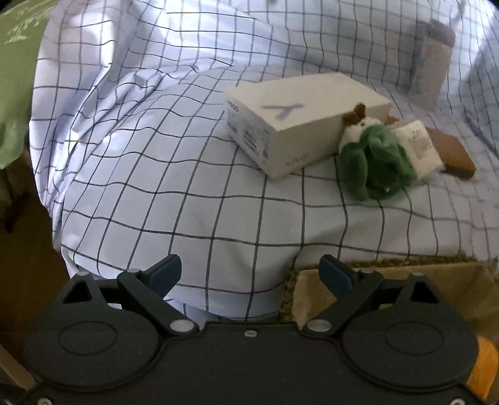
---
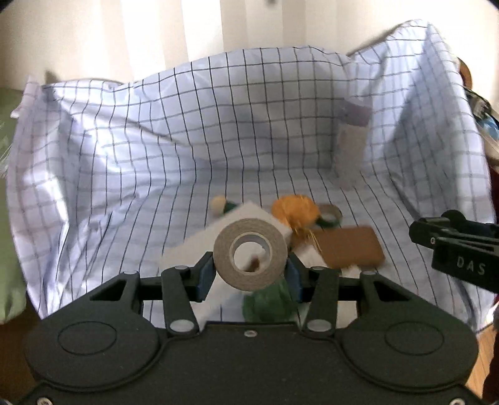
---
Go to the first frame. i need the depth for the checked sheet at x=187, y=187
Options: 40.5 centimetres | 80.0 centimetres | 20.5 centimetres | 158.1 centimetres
20.5 centimetres
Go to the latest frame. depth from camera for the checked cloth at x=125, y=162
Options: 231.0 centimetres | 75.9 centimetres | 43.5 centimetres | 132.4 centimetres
43.5 centimetres
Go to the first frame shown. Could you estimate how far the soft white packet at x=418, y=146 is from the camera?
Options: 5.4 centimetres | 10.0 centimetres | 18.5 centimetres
18.5 centimetres
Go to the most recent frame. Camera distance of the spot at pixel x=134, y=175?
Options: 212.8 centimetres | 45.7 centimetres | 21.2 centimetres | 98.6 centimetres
45.7 centimetres
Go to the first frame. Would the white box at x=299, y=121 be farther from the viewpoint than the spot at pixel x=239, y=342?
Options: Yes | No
Yes
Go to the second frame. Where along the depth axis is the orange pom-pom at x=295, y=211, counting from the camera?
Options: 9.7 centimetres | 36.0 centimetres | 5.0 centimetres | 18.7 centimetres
36.0 centimetres
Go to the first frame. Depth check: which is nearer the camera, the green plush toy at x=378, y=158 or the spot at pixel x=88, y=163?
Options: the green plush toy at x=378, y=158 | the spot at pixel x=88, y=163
the green plush toy at x=378, y=158
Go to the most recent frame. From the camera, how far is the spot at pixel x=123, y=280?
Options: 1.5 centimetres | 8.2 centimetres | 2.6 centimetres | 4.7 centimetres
8.2 centimetres
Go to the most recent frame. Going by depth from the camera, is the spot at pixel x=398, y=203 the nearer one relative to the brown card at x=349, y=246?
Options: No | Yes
No
